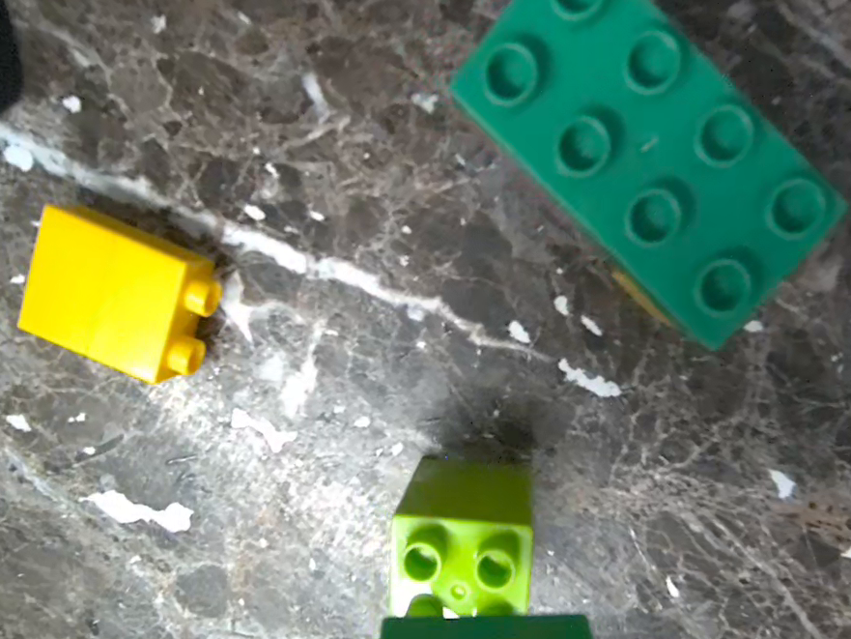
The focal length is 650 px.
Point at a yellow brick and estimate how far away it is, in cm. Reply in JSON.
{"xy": [118, 293], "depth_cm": 16.4}
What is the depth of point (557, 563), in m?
0.185
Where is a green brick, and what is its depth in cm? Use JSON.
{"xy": [595, 92], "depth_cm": 10.8}
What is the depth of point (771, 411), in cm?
17.4
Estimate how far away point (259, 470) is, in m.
0.187
